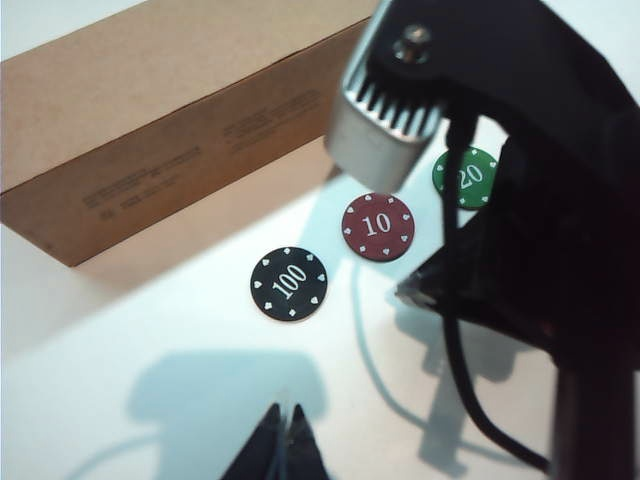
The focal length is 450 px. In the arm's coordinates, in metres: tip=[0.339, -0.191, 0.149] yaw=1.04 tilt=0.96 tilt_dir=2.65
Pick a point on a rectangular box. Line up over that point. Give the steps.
Rectangular box: at (151, 130)
Where the gripper would land: (315, 444)
Gap right in the picture ≈ -0.066 m
Gap up in the picture ≈ 0.113 m
Picture right, in the arm's axes = (cos(yaw), sin(yaw)) = (cos(1.04), sin(1.04)) = (0.506, 0.862)
Picture up, in the arm's axes = (-sin(yaw), cos(yaw)) = (-0.862, 0.506)
Move = gap right × picture right + gap up × picture up = -0.066 × (0.506, 0.862) + 0.113 × (-0.862, 0.506) = (-0.131, 0.000) m
Target = tip + move = (0.339, -0.191) + (-0.131, 0.000) = (0.208, -0.191) m
Distance to move = √((-0.131)² + 0.000²) = 0.131 m
Lined up before the move (within 0.02 m)? 0.131 ≥ 0.02, so no
